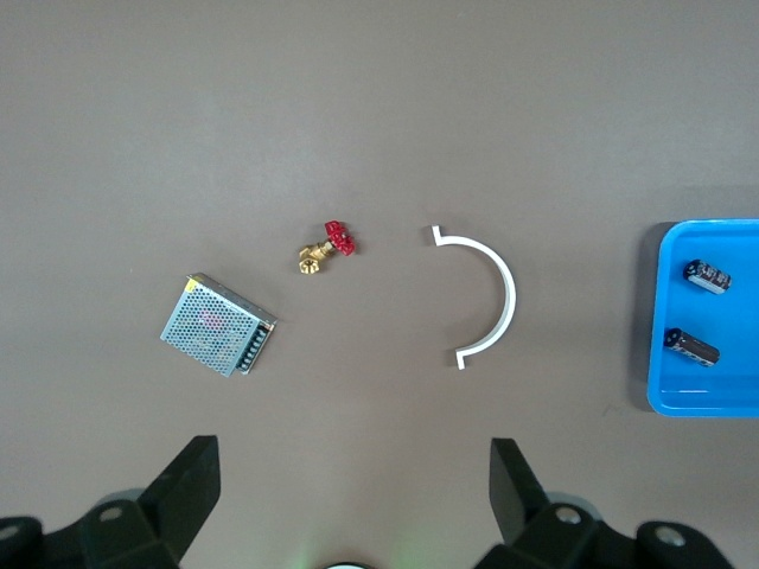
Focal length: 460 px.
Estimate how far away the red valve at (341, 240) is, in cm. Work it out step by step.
Actual size ≈ 5.0 cm
Edges: (329, 221), (351, 254)
Size in the image = sqrt((351 - 329)^2 + (254 - 221)^2) = 40 px
Depth = focal length * actual size / size in the image = 460 * 5.0 / 40 = 57.5 cm
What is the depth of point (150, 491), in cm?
11.7
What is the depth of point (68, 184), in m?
0.64
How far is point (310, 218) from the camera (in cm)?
62.6
